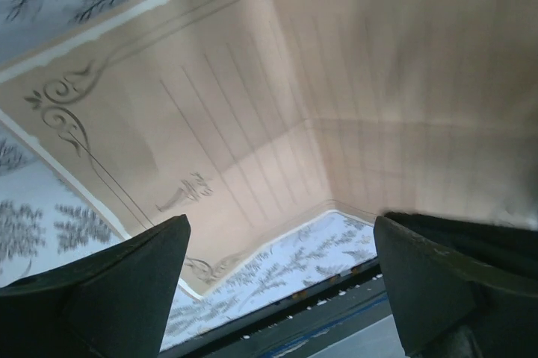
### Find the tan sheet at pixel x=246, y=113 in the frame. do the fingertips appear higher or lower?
lower

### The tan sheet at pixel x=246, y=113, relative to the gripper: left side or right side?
left

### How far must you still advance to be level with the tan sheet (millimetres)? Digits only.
64

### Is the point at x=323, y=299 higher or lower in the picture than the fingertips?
lower

